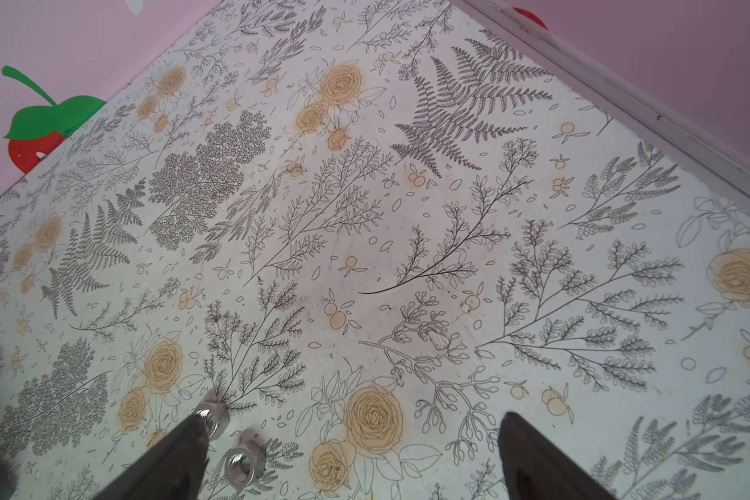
how much to nudge the hand left or right for the silver nut located at x=246, y=458
Give it in inches. A rough figure will do. Answer in JSON. Count left as positive. -> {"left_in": 3}
how far forward along the approach axis is the silver nut located at x=246, y=458 relative to the finger tips
Give it in inches. A rough figure will do. Answer in JSON. -> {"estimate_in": 3}
In the gripper's own coordinates, how far up or down is the silver nut located at x=246, y=458 from its approach axis? Give it in inches. A rough figure will do. Answer in JSON. Positive means up. -> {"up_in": -5}
